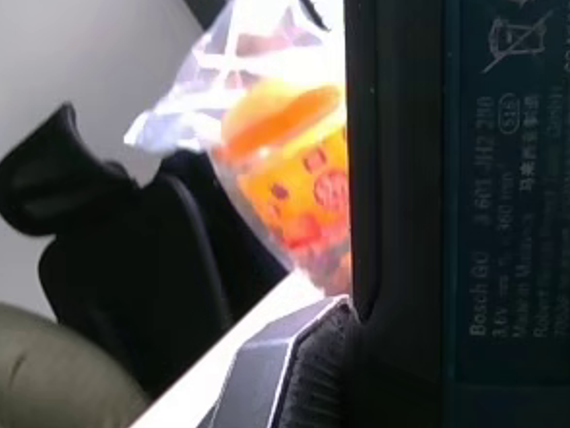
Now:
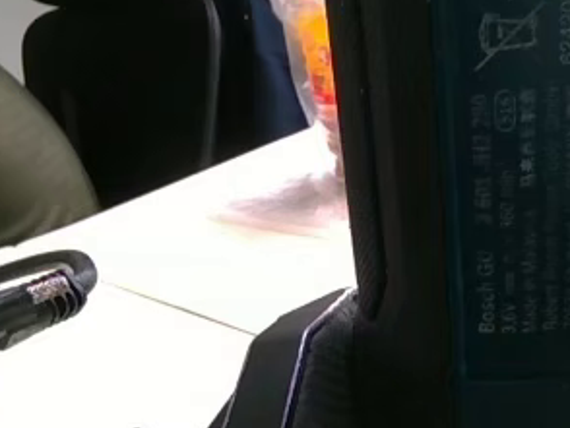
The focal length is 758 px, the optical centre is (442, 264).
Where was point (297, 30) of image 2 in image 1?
[244, 193]
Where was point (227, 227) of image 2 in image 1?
hidden
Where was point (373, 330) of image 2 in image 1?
on the gripper
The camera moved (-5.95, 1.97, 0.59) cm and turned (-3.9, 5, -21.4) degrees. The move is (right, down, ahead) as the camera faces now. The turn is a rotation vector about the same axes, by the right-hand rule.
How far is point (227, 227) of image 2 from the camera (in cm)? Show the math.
Same point in image 1: hidden, so can't triangulate
Depth ~ 58.8 cm
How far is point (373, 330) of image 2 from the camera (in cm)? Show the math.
Same point in image 1: it moves with the camera, so can't triangulate
Depth ~ 7.9 cm
